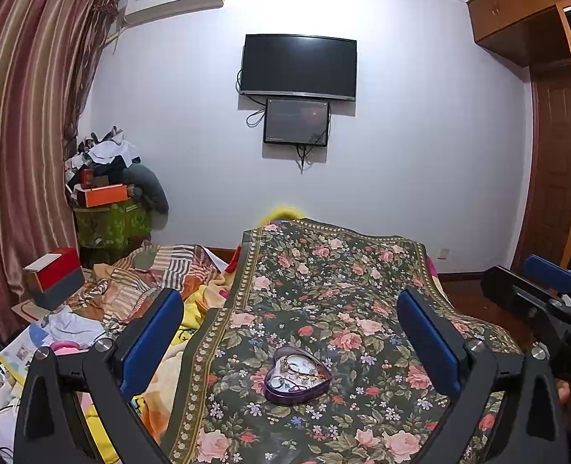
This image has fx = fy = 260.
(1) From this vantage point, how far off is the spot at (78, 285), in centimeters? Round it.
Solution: 87 cm
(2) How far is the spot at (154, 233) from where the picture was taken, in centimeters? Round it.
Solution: 181 cm
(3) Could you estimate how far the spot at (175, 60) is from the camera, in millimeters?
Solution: 1410 mm
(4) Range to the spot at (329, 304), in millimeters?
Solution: 573 mm
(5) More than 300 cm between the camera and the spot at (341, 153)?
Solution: No
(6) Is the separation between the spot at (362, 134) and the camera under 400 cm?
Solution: Yes
